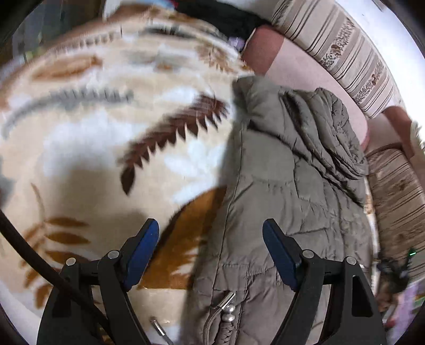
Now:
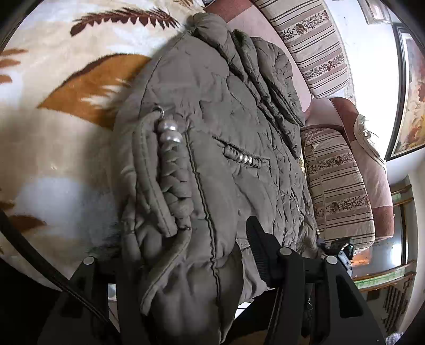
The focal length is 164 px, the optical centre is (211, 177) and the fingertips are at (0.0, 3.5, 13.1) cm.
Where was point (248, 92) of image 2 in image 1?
[314, 172]
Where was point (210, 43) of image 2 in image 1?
[269, 133]
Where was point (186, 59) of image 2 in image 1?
[255, 201]
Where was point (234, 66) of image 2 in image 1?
[298, 150]
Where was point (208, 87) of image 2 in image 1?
[280, 216]
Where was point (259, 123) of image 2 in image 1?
[327, 210]
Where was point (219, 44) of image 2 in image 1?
[279, 134]
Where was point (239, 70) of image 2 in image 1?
[303, 153]
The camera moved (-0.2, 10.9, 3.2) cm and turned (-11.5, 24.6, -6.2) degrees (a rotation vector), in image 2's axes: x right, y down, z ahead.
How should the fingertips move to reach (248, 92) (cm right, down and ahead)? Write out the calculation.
In image 1: (314, 172)
Lens distortion: too large to triangulate
Estimated depth ≈ 26.7 cm
Right of the camera ≈ 6.8 cm
Down from the camera ≈ -15.7 cm
Offset = (right, down, depth) - fingertips = (6.8, -15.7, 26.7) - (0.0, 3.5, 13.1) = (6.8, -19.2, 13.6) cm
Between the fingers? no
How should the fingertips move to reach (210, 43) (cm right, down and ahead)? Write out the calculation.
In image 1: (269, 133)
Lens distortion: too large to triangulate
Estimated depth ≈ 19.9 cm
Right of the camera ≈ -0.2 cm
Down from the camera ≈ -21.8 cm
Offset = (right, down, depth) - fingertips = (-0.2, -21.8, 19.9) - (0.0, 3.5, 13.1) = (-0.2, -25.3, 6.8) cm
Between the fingers? no
